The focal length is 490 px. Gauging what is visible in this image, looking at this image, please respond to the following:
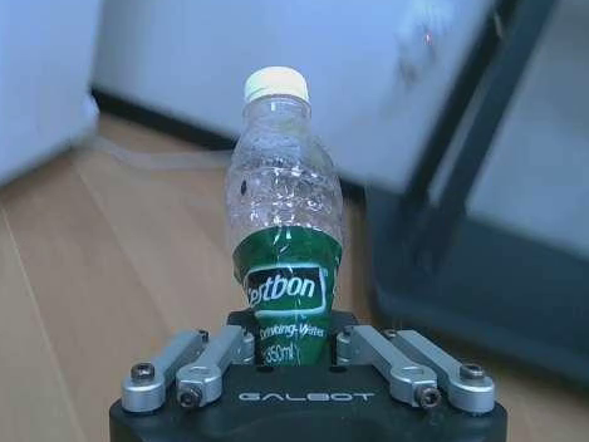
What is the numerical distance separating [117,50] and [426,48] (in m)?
0.62

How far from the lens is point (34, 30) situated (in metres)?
0.56

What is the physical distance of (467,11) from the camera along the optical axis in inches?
35.05

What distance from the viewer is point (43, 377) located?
480 mm

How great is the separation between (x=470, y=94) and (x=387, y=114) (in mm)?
192

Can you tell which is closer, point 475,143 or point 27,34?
point 27,34

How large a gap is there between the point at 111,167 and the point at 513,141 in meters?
0.75

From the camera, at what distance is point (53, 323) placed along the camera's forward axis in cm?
55.0

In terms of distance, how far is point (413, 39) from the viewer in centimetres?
91.6

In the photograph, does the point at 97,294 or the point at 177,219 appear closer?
the point at 97,294

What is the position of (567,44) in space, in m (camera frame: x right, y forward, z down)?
(0.481, 0.887, -0.313)

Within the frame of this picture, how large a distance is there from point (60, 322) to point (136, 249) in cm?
16.9

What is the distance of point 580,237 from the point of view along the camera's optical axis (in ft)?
3.35

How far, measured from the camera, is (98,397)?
481mm

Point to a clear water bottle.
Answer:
[284,217]

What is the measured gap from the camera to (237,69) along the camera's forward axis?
0.99 metres

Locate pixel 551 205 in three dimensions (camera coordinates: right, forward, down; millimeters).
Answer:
(511, 1005, -31)

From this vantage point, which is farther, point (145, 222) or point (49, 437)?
point (145, 222)
